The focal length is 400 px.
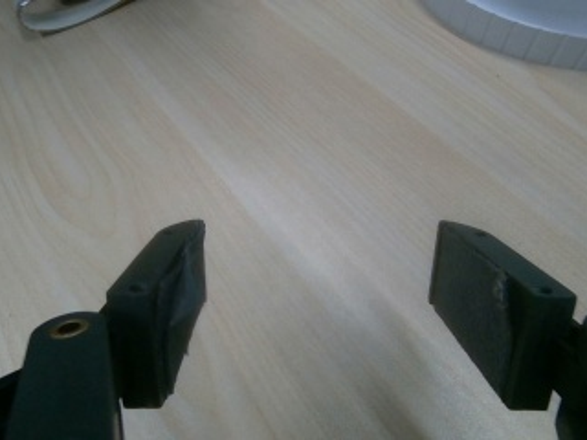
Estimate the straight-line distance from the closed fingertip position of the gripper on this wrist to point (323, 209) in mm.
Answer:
39

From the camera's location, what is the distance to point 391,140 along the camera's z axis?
0.537 ft

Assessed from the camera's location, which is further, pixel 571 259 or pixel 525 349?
pixel 571 259

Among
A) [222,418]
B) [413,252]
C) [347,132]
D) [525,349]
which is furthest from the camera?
[347,132]

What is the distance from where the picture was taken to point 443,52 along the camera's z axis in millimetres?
186

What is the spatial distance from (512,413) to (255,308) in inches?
3.17

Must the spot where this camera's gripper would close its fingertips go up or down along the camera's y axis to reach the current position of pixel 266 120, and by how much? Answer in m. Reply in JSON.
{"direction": "up", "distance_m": 0.050}

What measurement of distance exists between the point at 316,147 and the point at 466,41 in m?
0.094

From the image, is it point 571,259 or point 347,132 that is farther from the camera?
point 347,132

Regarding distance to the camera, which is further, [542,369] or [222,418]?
[222,418]

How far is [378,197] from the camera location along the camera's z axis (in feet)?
0.497

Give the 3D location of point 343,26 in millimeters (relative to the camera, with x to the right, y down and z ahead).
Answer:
(25, -96, 198)

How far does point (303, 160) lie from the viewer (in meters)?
0.161

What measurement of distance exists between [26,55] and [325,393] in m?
0.217

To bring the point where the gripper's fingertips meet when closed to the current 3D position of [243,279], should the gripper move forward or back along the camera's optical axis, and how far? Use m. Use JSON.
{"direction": "forward", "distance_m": 0.026}

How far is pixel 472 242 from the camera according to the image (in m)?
0.085

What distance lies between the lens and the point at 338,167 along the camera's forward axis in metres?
0.159

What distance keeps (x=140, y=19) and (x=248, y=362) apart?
186 mm

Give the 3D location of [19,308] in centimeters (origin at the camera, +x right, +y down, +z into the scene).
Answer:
(-9.6, 3.1, 13.6)

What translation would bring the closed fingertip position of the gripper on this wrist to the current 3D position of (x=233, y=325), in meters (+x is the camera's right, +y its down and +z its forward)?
(-0.025, 0.028, 0.018)

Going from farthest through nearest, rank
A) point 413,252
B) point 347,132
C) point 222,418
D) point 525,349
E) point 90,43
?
point 90,43 → point 347,132 → point 413,252 → point 222,418 → point 525,349

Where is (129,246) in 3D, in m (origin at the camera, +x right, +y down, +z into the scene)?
(-0.061, 0.010, 0.146)

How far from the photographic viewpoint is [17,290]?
0.140m

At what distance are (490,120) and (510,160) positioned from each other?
2.1cm

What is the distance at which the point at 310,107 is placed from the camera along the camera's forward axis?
17.4 cm

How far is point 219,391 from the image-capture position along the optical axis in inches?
4.78

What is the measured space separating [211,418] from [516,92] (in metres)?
0.174
